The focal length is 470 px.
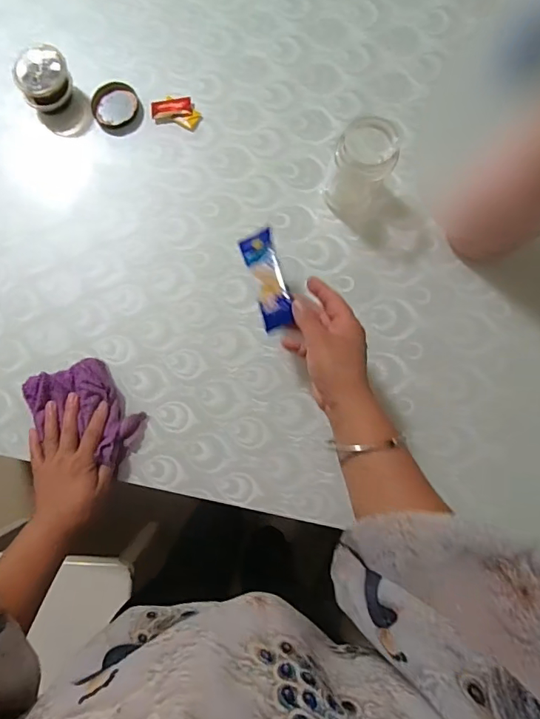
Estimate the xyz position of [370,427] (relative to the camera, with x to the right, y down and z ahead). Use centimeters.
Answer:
(8.0, 5.8, 42.3)

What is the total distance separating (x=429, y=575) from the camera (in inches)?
14.16

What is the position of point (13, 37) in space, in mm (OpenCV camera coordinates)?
(-377, -469, 625)

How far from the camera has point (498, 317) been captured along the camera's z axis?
0.614m

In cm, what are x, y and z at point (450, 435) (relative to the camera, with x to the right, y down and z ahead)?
(20.3, 8.9, 59.2)

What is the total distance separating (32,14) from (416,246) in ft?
2.095

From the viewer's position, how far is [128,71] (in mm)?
632

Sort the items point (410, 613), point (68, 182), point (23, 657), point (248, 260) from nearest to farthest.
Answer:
1. point (410, 613)
2. point (23, 657)
3. point (248, 260)
4. point (68, 182)

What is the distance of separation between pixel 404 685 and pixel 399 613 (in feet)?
0.125

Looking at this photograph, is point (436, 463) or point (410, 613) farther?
point (436, 463)

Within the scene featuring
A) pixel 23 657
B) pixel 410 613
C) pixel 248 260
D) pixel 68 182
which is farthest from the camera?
pixel 68 182

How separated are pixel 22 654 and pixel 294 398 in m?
0.376

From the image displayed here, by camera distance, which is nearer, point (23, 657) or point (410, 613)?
point (410, 613)

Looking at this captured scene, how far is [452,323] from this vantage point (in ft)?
1.991

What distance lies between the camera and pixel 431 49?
0.659 meters

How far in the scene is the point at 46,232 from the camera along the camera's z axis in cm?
59.3

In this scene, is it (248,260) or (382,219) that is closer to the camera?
(248,260)

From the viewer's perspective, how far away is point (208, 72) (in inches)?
25.03

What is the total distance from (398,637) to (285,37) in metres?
0.702

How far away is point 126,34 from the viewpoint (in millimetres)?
647

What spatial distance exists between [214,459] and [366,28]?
0.610 m

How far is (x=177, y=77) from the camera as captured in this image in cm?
63.3

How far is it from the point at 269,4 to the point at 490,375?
57.4 centimetres
